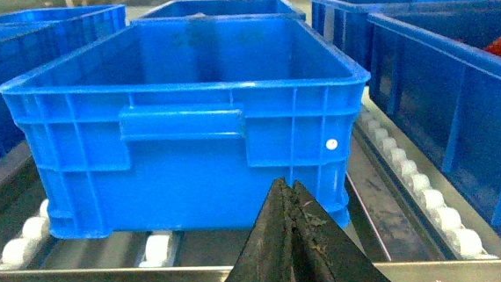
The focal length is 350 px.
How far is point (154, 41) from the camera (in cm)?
68.4
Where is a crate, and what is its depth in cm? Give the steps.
Location: (184, 153)
Endpoints: (18, 127), (359, 112)
Apparent size = √((359 - 18)² + (127 - 112)²) = 341 px
Real size ≈ 29.8 cm
Depth = focal length × real size / apparent size = 350 × 29.8 / 341 = 30.6 cm
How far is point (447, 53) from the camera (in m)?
0.416
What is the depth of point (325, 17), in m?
0.938
